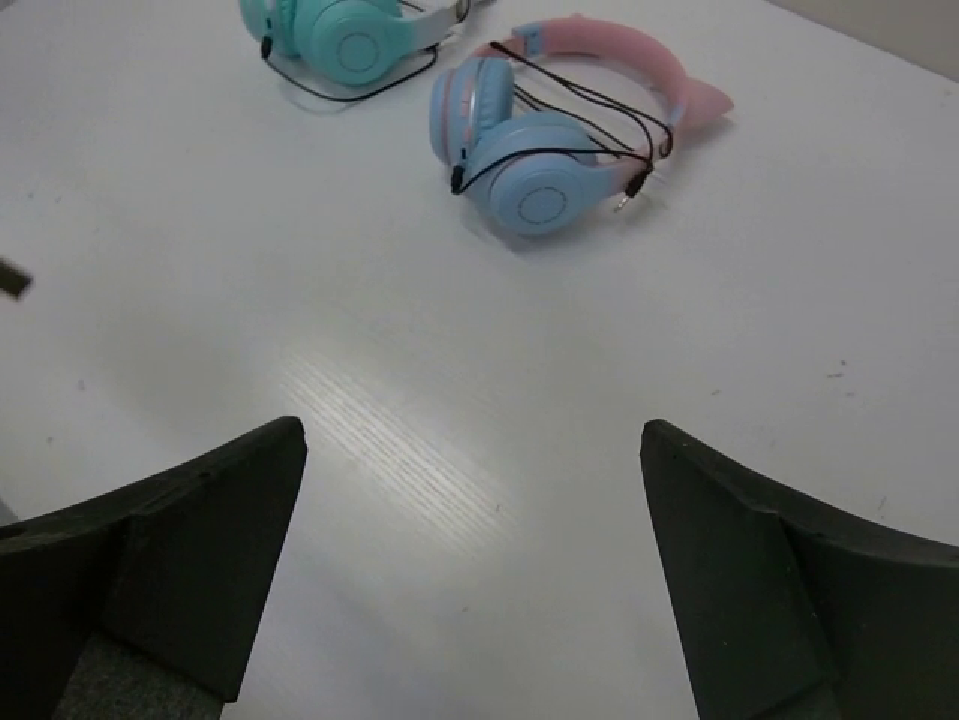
To line the gripper up with the headphones at [531, 168], it needs to move 0.03m right.
In the pointing direction, the distance still to close between the jaws and the headphones at [531, 168] is 0.25m.
